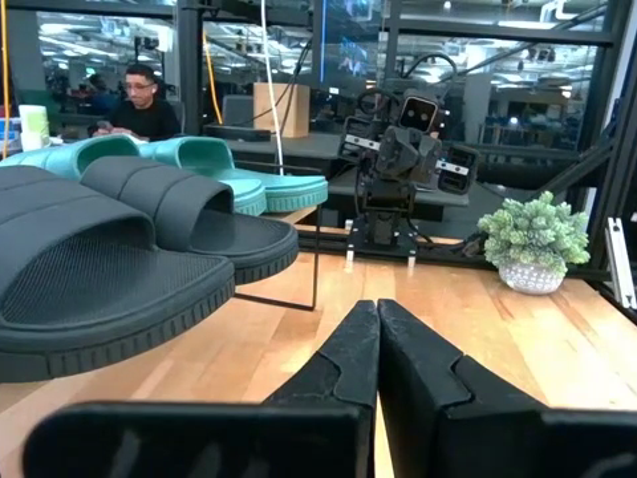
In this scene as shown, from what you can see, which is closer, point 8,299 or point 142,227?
point 8,299

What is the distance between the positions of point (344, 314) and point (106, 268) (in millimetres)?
394

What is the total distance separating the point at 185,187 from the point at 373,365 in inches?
9.11

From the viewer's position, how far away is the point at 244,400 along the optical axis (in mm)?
394

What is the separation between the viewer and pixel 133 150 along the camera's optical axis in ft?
1.352

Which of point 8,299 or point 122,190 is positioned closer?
point 8,299

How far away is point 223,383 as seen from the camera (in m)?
0.417

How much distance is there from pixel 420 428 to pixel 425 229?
0.983 metres

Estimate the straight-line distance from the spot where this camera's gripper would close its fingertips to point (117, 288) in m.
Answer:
0.136

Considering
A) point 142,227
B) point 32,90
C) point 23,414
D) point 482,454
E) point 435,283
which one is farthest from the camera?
point 32,90

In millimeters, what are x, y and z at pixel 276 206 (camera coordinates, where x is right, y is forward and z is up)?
(-40, 415, 31)

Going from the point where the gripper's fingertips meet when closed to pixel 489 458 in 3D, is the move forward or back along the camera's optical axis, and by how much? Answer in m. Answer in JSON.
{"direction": "back", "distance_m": 0.068}

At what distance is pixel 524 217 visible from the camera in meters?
0.632

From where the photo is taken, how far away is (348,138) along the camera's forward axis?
0.570 meters

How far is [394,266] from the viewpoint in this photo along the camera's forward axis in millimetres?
750

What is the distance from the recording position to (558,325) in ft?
1.844

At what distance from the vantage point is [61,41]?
2.951 m

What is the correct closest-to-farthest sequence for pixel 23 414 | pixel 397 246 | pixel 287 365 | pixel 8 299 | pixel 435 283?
1. pixel 8 299
2. pixel 23 414
3. pixel 287 365
4. pixel 435 283
5. pixel 397 246

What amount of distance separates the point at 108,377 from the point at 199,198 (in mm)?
257

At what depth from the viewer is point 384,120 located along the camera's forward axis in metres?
0.622

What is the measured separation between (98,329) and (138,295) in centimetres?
2.5

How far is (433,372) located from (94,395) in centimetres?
41.1

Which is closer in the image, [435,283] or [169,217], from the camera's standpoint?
[169,217]

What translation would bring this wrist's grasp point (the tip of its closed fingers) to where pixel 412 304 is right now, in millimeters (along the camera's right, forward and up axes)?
(118, 494, -73)

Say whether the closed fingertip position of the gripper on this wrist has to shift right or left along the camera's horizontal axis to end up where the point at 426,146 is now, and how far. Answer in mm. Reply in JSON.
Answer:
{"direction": "right", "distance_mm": 122}

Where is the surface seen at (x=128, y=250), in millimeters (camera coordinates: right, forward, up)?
(-100, 229, -6)

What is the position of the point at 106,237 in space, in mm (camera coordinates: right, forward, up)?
(-107, 220, 1)
